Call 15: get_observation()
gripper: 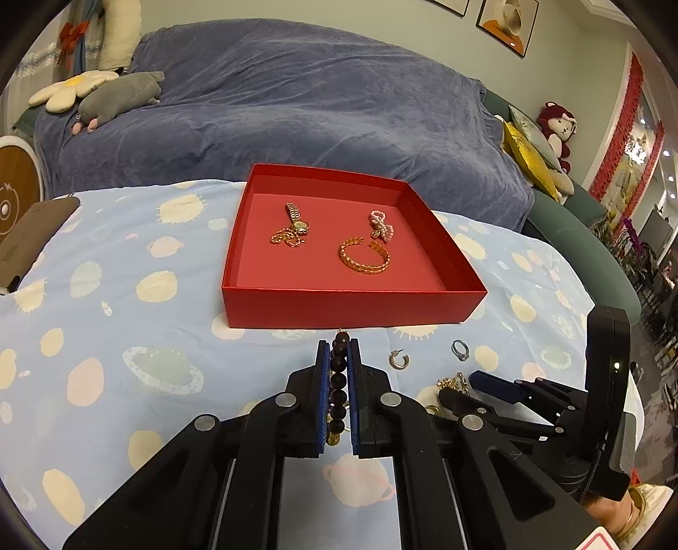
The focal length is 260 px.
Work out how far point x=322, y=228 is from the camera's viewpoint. 13.1in
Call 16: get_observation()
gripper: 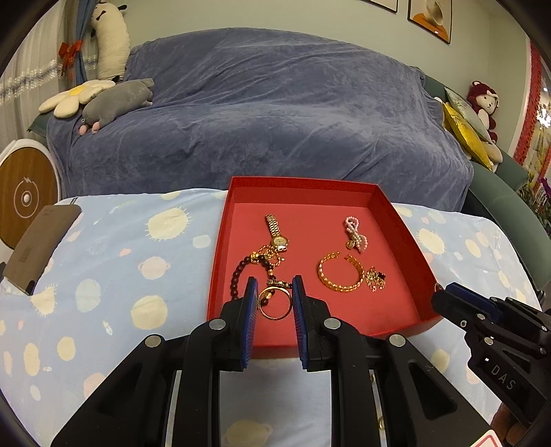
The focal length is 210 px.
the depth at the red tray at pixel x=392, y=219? 11.2in
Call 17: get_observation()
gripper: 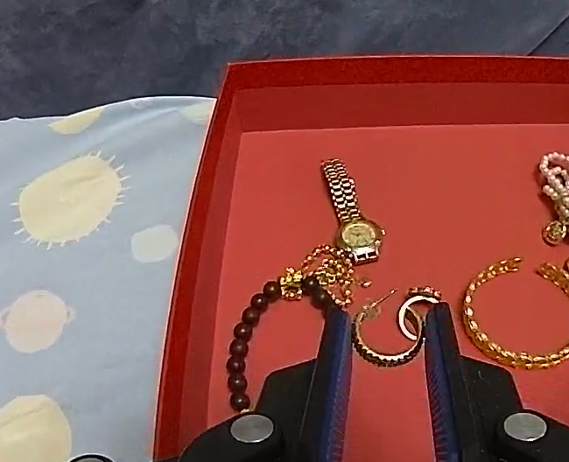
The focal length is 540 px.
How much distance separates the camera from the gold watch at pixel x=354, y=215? 10.6in
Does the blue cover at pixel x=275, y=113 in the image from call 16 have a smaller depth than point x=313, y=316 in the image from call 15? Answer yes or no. no
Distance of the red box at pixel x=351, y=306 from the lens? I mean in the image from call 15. 8.2in
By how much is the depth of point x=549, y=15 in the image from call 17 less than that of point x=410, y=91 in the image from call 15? 14.9in
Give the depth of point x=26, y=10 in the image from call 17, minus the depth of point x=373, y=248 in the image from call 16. 16.6in
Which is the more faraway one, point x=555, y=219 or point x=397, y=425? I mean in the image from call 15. point x=555, y=219
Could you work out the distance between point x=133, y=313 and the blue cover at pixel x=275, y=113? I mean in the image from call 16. 31.6in
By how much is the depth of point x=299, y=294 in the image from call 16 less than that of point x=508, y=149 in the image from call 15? 41.5in
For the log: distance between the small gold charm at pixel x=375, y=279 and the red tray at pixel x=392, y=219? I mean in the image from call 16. 3.8in
